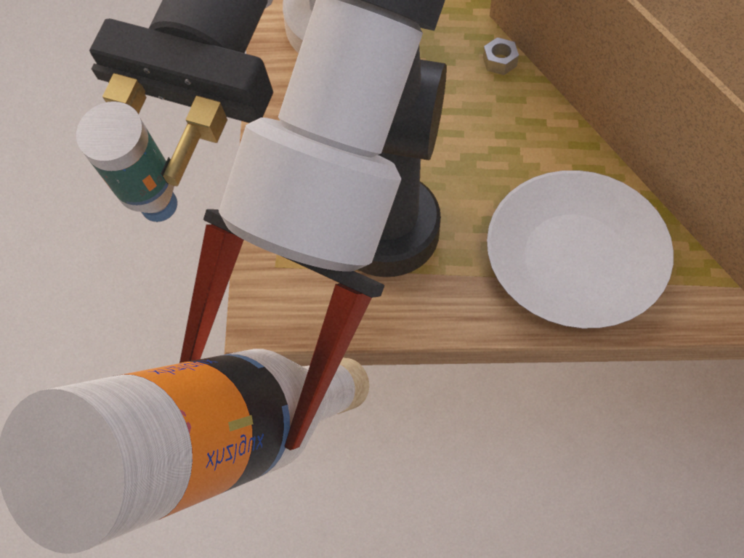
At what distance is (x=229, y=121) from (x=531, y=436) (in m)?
0.931

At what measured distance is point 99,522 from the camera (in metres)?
0.344

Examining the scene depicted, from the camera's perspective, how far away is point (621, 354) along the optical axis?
859 mm

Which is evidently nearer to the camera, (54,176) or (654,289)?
(654,289)

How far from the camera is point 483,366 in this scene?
5.886 ft

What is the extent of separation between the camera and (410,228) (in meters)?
0.867

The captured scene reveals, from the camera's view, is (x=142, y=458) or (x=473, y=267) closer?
(x=142, y=458)

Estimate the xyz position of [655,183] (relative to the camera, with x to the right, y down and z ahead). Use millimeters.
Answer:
(268, -90, 916)

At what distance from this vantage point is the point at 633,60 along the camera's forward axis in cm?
85.3

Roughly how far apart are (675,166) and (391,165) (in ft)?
1.729

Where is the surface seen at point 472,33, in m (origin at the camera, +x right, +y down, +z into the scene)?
(0.107, -0.262, 1.033)

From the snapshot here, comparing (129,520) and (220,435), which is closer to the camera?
(129,520)

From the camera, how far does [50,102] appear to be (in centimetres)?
212.4

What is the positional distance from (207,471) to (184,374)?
42 mm

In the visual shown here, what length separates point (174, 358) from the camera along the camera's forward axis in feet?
5.950

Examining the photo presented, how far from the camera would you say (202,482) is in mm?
385

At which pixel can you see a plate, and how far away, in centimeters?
(580, 249), 89.3 centimeters

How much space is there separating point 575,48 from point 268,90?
0.339 metres
